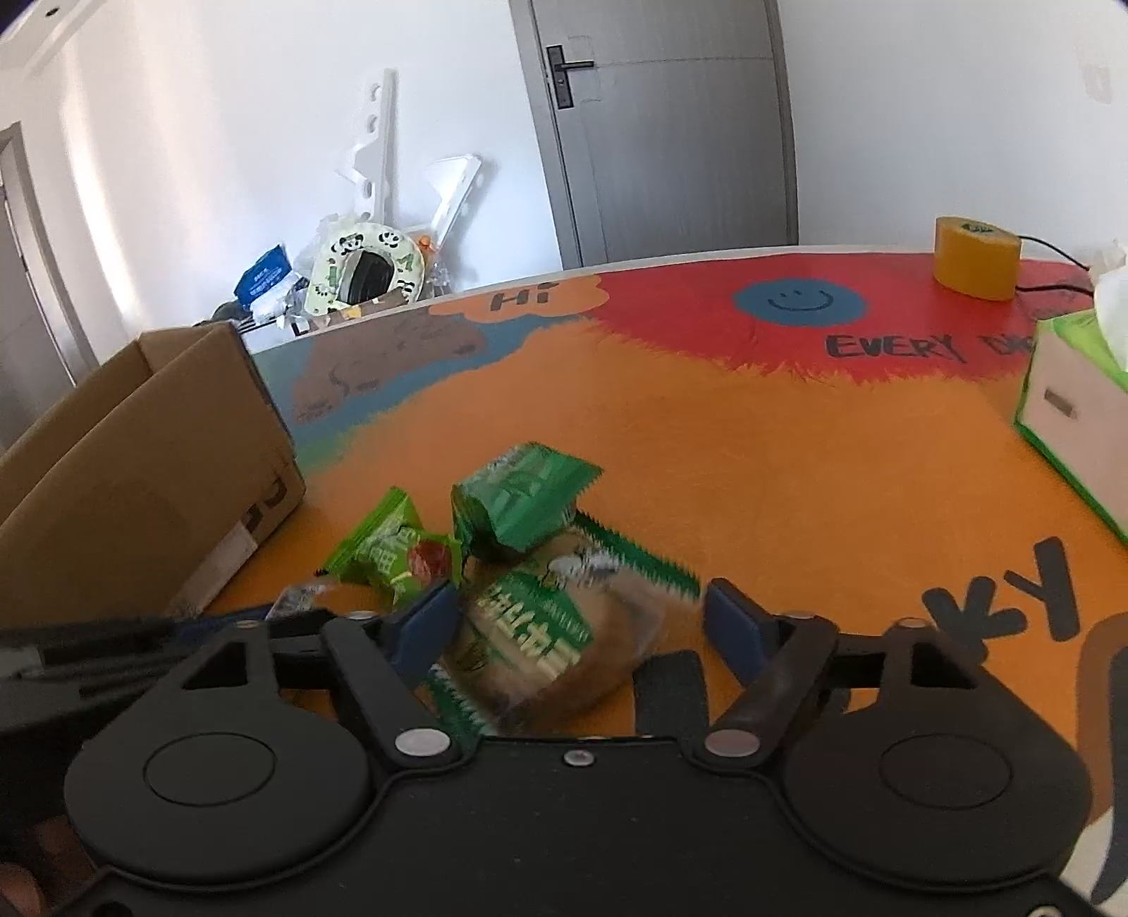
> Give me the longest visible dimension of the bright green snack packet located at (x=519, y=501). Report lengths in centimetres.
5.1
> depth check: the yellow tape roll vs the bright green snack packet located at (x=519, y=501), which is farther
yellow tape roll
